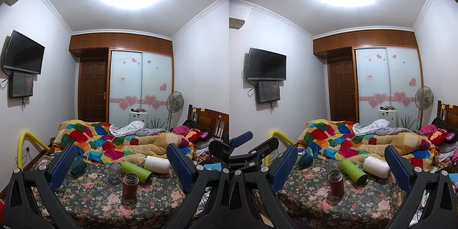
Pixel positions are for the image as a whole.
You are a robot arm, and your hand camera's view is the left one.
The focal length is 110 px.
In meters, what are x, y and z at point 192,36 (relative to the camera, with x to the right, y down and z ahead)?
(1.419, -1.473, 1.224)

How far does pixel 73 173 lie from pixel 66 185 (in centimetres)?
7.7

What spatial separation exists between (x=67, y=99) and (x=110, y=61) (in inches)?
54.64

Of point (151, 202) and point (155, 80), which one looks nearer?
point (151, 202)

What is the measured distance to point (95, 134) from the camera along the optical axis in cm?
120.0

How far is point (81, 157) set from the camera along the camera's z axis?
777mm

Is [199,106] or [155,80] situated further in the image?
[155,80]

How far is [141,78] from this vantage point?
2317 millimetres

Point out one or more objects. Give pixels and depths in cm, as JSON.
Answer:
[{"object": "floral bed", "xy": [93, 202], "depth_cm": 32.9}, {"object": "brown cup", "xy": [130, 186], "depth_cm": 32.6}]

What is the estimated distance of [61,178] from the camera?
0.255ft

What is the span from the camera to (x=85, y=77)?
295.0cm

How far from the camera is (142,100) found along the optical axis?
7.882 ft

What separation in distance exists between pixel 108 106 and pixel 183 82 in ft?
5.722

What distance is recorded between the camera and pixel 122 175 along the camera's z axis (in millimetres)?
502

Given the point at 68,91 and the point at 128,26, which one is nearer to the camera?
the point at 128,26

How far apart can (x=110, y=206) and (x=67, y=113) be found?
258.6 cm

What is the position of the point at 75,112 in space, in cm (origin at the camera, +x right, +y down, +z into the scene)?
(-118.3, -6.5, 313.8)

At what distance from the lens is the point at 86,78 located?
295.5cm
